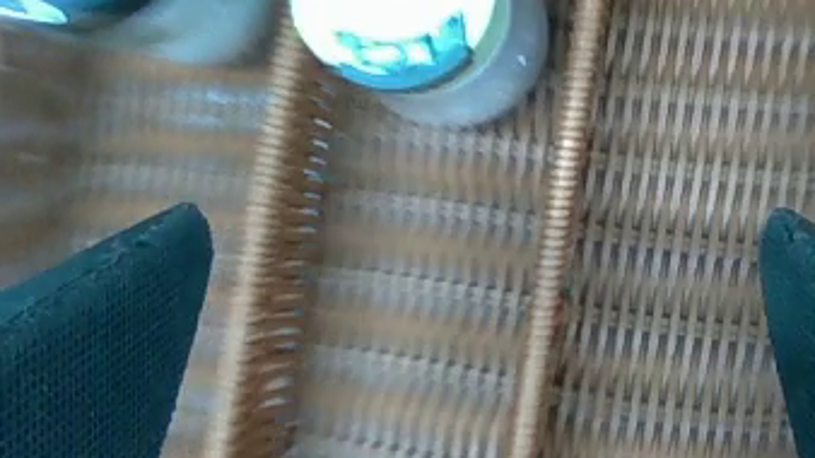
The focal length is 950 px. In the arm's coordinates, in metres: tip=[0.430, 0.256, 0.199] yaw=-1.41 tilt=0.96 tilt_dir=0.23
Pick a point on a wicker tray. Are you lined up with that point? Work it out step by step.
Wicker tray: pixel (478, 449)
Spot straight below the gripper: (541, 212)
Offset right in the image ≈ -0.025 m
Offset up in the image ≈ -0.080 m
Image right, in the arm's axes = (cos(yaw), sin(yaw)) = (cos(-1.41), sin(-1.41)) = (0.160, -0.987)
Image up, in the arm's axes = (-sin(yaw), cos(yaw)) = (0.987, 0.160)
Move = offset right × image right + offset up × image up = -0.025 × (0.160, -0.987) + (-0.080) × (0.987, 0.160) = (-0.083, 0.012) m
New position = tip + move = (0.430, 0.256) + (-0.083, 0.012) = (0.347, 0.268) m
Distance to move = √((-0.083)² + 0.012²) = 0.084 m
Lined up (within 0.02 m)? 0.084 ≥ 0.02, so no
